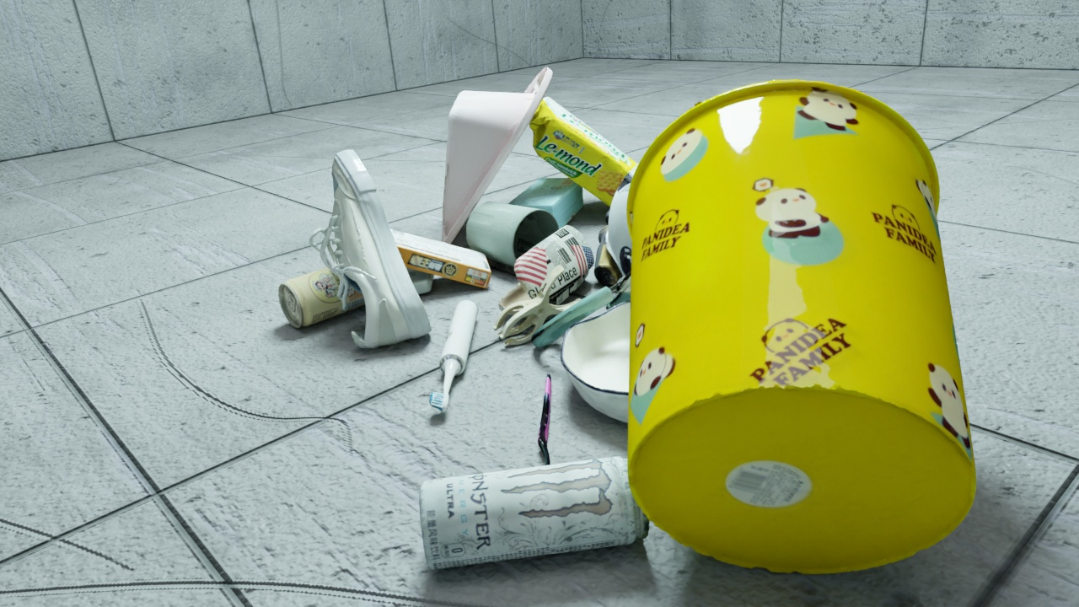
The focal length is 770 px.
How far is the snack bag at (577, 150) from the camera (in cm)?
121.8
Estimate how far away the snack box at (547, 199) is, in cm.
121.2
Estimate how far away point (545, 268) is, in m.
0.871
